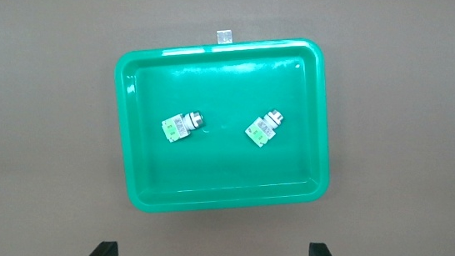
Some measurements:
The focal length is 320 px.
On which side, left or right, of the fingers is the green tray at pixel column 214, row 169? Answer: Hmm, left.
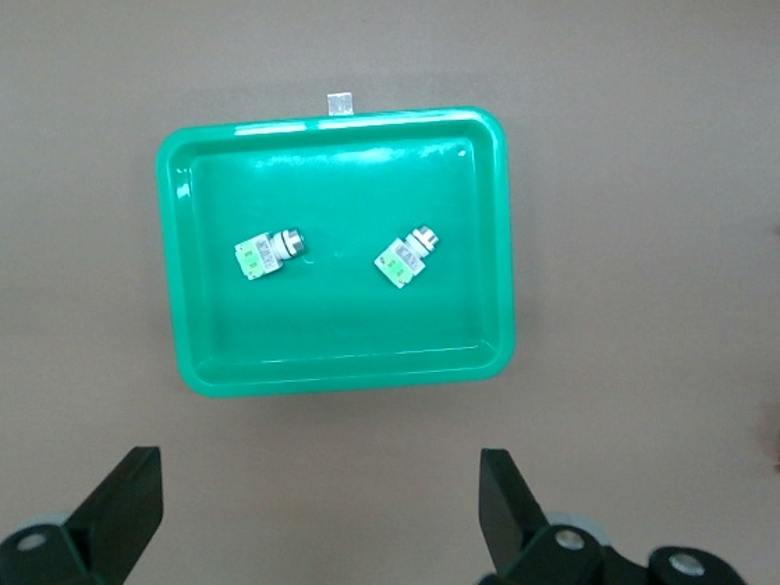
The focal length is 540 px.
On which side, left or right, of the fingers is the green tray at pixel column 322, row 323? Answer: Hmm, left.
